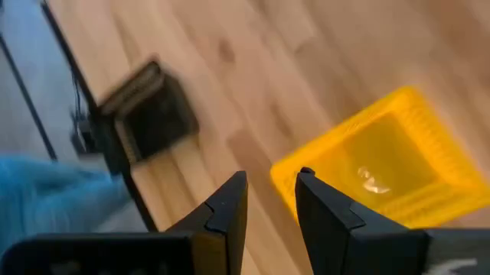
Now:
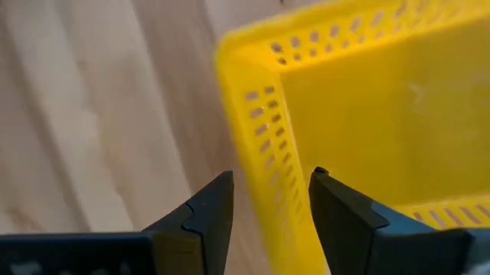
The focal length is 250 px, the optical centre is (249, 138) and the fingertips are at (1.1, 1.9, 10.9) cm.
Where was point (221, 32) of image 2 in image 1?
[273, 161]
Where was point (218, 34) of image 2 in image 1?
[271, 161]
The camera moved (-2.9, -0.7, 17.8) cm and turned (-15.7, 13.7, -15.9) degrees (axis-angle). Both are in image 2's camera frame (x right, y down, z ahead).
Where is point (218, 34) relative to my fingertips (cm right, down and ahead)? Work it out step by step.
Same point in image 1: (271, 161)
Lens distortion: small
Corrected for the turn = (271, 161) rotated by (15.7, -13.7, 15.9) degrees = (214, 89)
Disparity in y = 89 - 34 = 55 px
Pixels from centre = 89 - 138 = -49 px
Depth = (focal length * move down - pixels from centre * move ahead) / disparity = (250 * (-0.7) - (-49) * 17.8) / 55 = (-175 - (-872.2)) / 55 = 697.2 / 55 = 12.7 cm
Right of the camera = (x - centre x) * depth / focal length = (218 - 249) * 12.7 / 250 = -1.6 cm
Down from the camera = (y - centre y) * depth / focal length = (34 - 138) * 12.7 / 250 = -5.3 cm
Offset = (right, down, depth) - fingertips = (-1.6, -5.3, 12.7) - (1.1, 1.9, 10.9) = (-2.7, -7.2, 1.8) cm
Between the fingers? no
